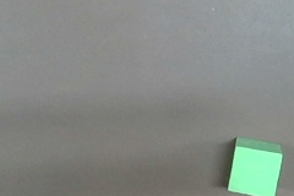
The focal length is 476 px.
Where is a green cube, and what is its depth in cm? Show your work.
Pixel: (255, 169)
Endpoints: (231, 163), (279, 173)
Size in pixels = √((279 - 231)² + (173 - 163)²) = 49 px
True size ≈ 6.2 cm
Depth = focal length × true size / size in pixels = 476 × 6.2 / 49 = 60.2 cm
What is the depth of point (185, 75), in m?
0.641
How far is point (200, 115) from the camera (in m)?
0.647
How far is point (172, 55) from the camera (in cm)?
63.9
